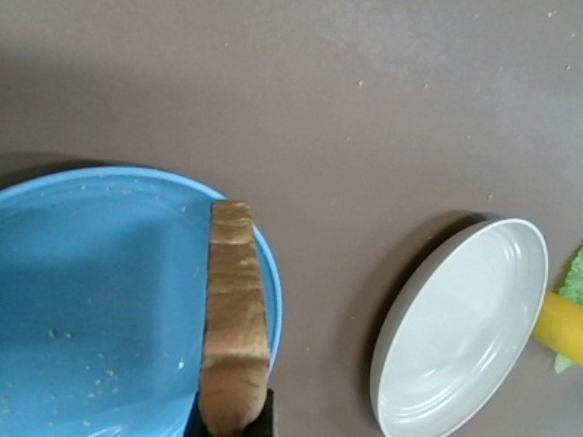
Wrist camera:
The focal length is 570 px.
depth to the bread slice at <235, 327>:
0.147 meters
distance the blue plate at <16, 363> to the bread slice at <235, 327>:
0.139 meters
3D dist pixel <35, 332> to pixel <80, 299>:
0.023 meters
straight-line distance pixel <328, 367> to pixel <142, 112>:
0.228 meters
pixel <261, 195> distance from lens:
0.294 meters
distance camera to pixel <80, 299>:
0.244 meters
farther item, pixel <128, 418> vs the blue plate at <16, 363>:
pixel <128, 418>
